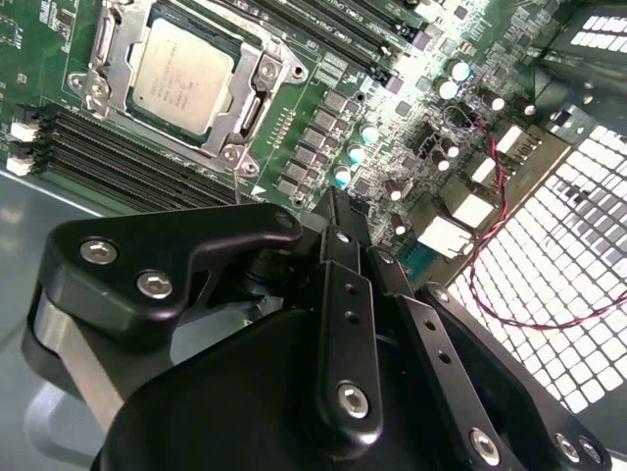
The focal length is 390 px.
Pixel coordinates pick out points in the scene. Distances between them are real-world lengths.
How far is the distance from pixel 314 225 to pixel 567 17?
0.503 ft

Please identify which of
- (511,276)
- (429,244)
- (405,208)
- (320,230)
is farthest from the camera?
(405,208)

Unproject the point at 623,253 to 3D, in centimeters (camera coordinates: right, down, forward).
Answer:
(10.5, 0.7, 12.9)

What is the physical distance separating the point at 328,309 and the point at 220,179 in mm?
154

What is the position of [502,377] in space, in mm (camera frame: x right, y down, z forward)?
(47, 35, 94)

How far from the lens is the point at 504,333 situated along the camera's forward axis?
15.8cm

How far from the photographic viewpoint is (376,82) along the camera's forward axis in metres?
0.19

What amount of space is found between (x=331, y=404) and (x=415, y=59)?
155 mm

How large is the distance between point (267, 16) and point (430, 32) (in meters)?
0.07

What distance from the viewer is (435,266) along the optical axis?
222mm

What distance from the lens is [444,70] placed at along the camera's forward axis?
0.18 meters

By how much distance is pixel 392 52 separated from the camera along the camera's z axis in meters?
0.17

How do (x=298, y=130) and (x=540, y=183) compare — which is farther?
(x=298, y=130)

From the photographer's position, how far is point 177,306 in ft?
0.23

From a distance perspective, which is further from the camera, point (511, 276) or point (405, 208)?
point (405, 208)

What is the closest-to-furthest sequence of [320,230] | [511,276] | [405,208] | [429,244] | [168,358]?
[168,358] < [320,230] < [511,276] < [429,244] < [405,208]

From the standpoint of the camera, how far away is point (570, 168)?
163 mm

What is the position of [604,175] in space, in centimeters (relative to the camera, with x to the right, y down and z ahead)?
(11.2, -2.2, 14.7)

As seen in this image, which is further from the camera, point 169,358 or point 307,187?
point 307,187

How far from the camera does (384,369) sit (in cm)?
8.3

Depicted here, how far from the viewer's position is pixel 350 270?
100mm

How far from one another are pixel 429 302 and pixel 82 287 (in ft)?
0.30
